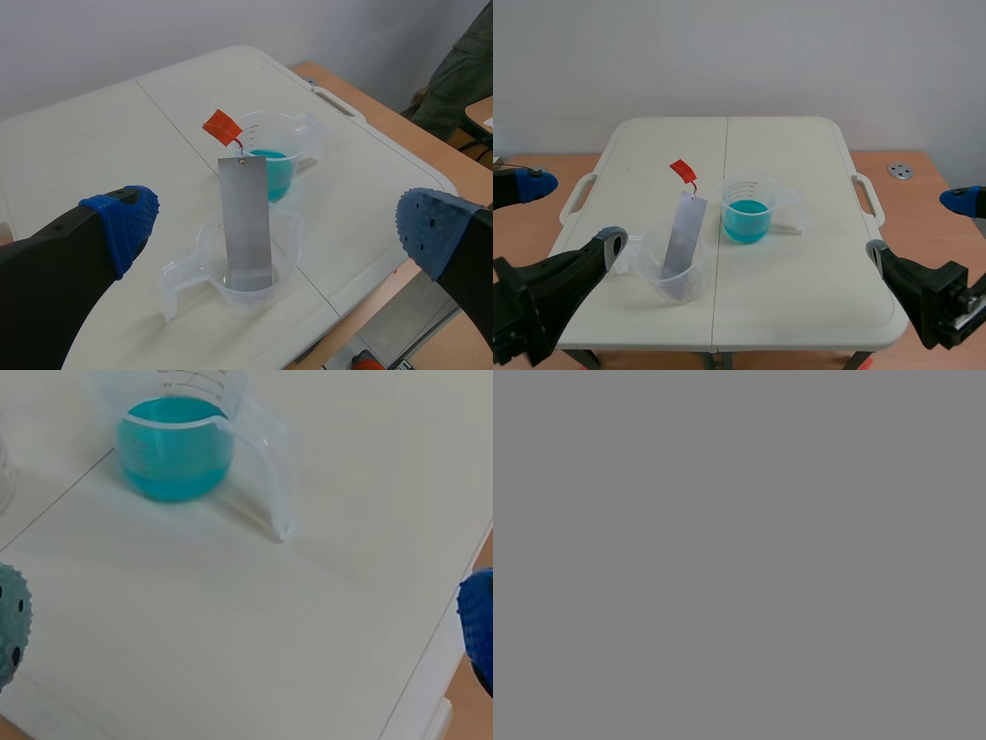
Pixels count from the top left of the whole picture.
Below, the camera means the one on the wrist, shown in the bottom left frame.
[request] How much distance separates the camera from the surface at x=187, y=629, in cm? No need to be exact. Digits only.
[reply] 32
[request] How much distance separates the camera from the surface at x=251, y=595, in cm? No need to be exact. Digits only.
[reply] 34
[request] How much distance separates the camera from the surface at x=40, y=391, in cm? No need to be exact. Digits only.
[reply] 42
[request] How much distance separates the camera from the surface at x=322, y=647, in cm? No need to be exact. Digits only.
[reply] 32
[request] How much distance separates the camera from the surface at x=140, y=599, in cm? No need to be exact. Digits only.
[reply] 33
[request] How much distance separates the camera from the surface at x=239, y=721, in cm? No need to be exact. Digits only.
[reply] 30
